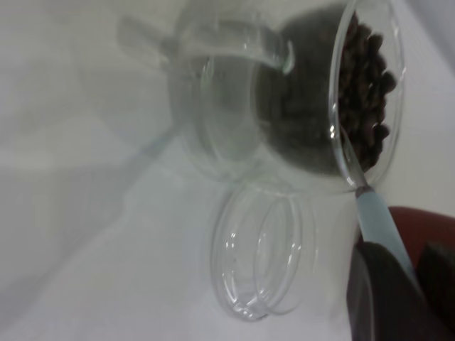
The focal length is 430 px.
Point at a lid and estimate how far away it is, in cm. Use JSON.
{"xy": [263, 248], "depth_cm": 28.2}
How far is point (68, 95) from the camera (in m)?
0.165
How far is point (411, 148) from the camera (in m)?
0.522
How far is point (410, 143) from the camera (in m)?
0.515
